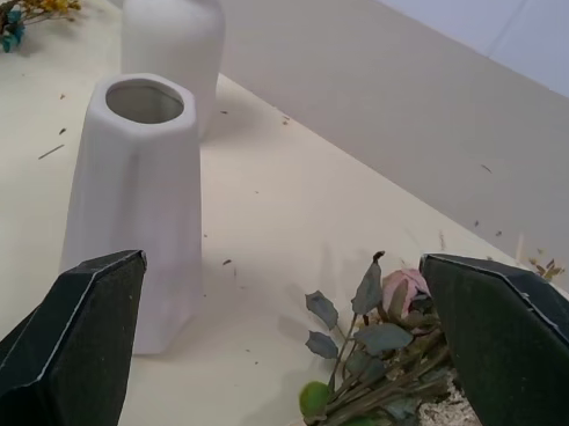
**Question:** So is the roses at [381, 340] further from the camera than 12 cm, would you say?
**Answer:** yep

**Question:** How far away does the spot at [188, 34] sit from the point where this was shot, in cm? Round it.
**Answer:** around 31 cm

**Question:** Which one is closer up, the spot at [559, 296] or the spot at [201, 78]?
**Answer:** the spot at [559, 296]

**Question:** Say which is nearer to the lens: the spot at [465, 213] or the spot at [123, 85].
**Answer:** the spot at [123, 85]

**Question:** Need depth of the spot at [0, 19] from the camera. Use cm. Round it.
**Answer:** around 39 cm

